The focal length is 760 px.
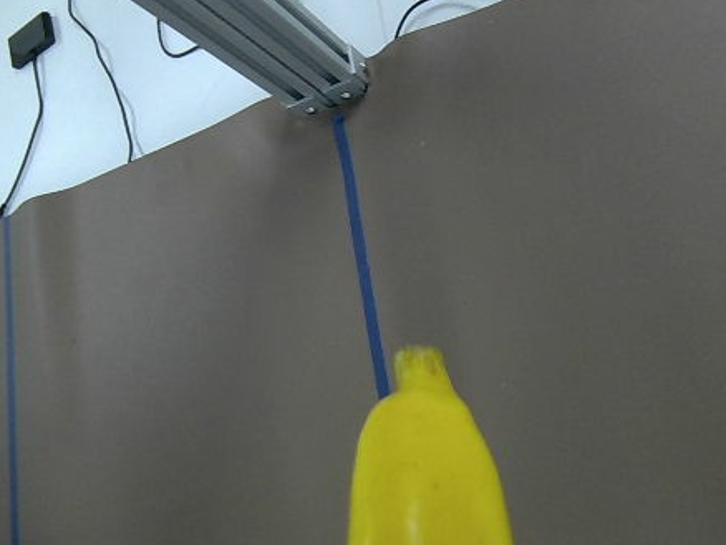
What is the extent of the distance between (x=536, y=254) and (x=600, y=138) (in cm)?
8.8

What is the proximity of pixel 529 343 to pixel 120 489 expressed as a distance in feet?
1.234

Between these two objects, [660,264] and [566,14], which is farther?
[566,14]

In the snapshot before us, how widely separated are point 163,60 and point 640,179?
59.7 cm

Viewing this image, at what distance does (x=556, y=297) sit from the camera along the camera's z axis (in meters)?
0.500

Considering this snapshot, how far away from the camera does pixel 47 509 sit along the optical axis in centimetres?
69.2

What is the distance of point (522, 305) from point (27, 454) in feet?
1.608

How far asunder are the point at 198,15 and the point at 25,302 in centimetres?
40.1

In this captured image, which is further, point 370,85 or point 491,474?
point 370,85

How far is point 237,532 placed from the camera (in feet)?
1.926

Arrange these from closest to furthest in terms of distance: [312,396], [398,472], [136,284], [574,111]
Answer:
[398,472], [574,111], [312,396], [136,284]

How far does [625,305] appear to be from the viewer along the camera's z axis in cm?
47.7

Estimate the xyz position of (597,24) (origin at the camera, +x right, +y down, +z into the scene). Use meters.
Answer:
(0.160, -0.170, 0.521)

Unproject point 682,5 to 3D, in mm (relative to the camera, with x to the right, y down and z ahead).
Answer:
(208, -174, 494)

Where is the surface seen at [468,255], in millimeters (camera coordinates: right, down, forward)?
(74, -12, 536)

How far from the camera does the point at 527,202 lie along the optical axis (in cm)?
52.1

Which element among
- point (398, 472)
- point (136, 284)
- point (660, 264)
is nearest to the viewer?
point (398, 472)

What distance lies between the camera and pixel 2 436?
738 mm

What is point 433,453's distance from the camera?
157 millimetres

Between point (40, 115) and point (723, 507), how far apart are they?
0.884 meters

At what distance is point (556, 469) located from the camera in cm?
47.9

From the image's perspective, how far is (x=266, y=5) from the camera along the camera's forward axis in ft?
1.614

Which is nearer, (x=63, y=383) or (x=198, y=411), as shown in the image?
(x=198, y=411)
